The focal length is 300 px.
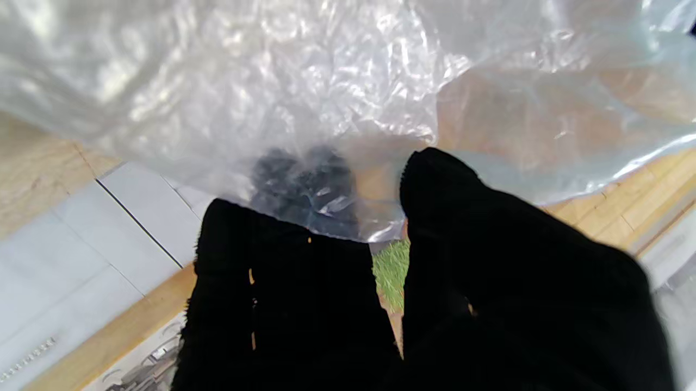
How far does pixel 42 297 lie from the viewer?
0.308m

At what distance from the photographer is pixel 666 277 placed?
1.273ft

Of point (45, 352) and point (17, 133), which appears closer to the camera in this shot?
point (17, 133)

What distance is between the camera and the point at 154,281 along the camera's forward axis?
33.7 cm

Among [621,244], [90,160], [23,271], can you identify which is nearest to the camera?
[90,160]

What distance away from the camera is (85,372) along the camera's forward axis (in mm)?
320

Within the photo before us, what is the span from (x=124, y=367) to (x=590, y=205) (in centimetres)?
60.0

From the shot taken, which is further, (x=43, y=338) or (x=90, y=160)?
(x=43, y=338)

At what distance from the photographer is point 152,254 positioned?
1.093 feet

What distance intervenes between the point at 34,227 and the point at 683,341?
0.794m

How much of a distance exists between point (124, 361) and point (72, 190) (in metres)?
0.197

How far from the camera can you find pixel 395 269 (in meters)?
0.364

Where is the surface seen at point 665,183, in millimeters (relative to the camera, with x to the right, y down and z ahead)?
(436, -16, 400)

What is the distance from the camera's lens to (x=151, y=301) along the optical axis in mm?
338

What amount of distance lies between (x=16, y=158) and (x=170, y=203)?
143mm

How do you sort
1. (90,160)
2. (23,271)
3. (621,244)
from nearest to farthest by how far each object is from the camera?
(90,160), (23,271), (621,244)

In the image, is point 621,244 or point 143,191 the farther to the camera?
point 621,244

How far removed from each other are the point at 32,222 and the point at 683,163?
80.1 cm

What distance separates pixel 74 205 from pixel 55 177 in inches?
2.91

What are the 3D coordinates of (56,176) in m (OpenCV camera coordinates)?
(-0.246, -0.015, 0.247)

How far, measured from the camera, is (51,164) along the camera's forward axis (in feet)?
0.744

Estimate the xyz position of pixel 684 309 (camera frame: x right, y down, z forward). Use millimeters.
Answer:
(454, 155, 388)

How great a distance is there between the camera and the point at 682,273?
0.391 meters
